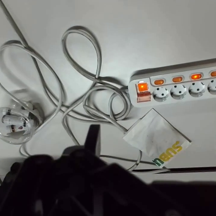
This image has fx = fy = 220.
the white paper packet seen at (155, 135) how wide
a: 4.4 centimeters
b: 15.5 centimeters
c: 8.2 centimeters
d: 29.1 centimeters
b
